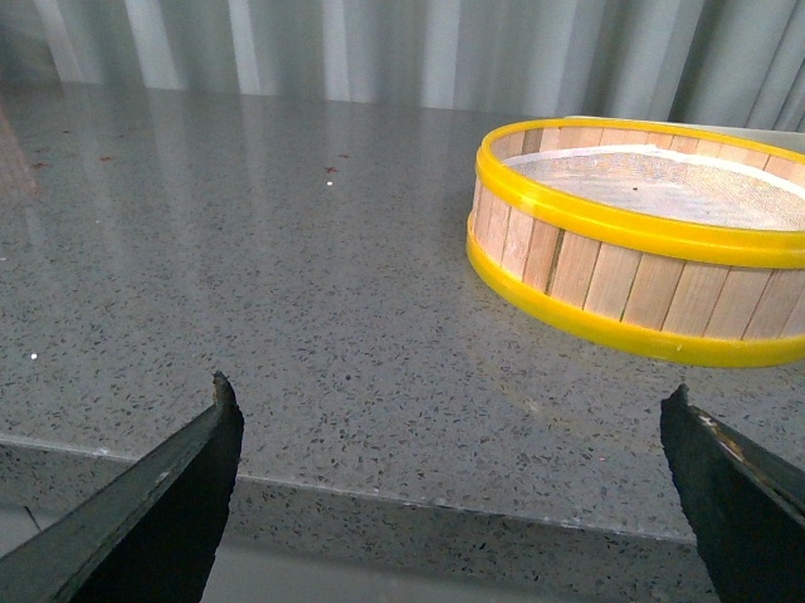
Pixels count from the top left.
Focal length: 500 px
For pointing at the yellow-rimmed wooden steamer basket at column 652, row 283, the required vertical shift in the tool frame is down.
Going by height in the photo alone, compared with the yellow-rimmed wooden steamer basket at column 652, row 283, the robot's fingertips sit lower.
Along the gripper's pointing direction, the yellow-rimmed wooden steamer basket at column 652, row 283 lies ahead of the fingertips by 12.0cm.
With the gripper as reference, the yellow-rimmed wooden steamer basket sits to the right.
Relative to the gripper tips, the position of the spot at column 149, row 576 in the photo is lower.
